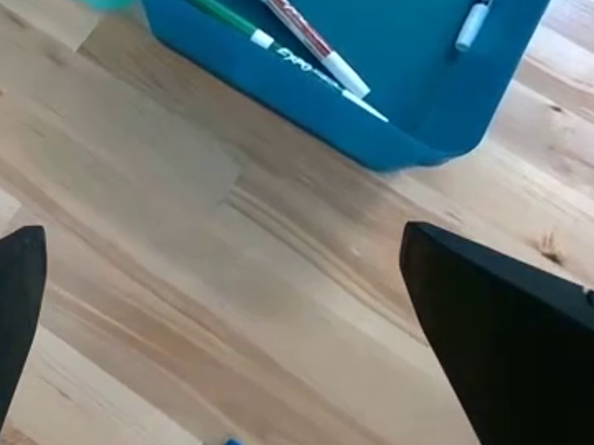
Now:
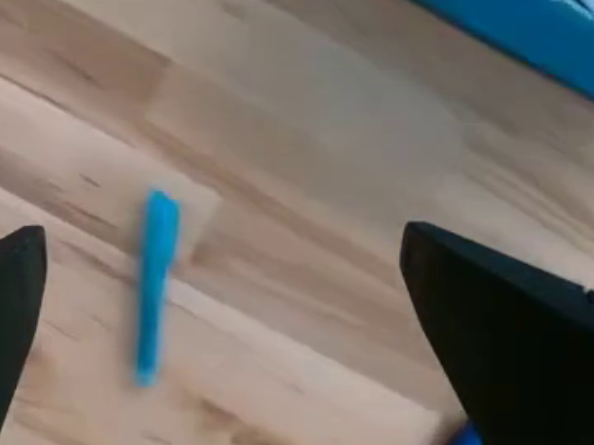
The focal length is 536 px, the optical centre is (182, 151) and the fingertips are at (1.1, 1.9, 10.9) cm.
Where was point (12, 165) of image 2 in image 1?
out of view
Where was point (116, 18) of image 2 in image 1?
out of view
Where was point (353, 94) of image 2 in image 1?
[146, 132]
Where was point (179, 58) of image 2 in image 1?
[8, 91]
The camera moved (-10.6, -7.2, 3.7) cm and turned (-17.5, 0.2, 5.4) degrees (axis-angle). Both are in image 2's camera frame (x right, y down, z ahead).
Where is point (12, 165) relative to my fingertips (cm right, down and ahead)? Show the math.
In image 1: out of view, so can't triangulate
Depth ≈ 24.3 cm
Right of the camera = (x - centre x) × depth / focal length = (12 - 182) × 24.3 / 536 = -7.7 cm
Down from the camera = (y - centre y) × depth / focal length = (165 - 151) × 24.3 / 536 = 0.6 cm
Offset = (right, down, depth) - fingertips = (-7.7, 0.6, 24.3) - (1.1, 1.9, 10.9) = (-8.8, -1.3, 13.4) cm
Between the fingers? no
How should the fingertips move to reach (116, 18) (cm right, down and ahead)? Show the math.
In image 1: out of view, so can't triangulate
Depth ≈ 24.3 cm
Right of the camera = (x - centre x) × depth / focal length = (116 - 182) × 24.3 / 536 = -3.0 cm
Down from the camera = (y - centre y) × depth / focal length = (18 - 151) × 24.3 / 536 = -6.0 cm
Offset = (right, down, depth) - fingertips = (-3.0, -6.0, 24.3) - (1.1, 1.9, 10.9) = (-4.1, -7.9, 13.4) cm
Between the fingers? no
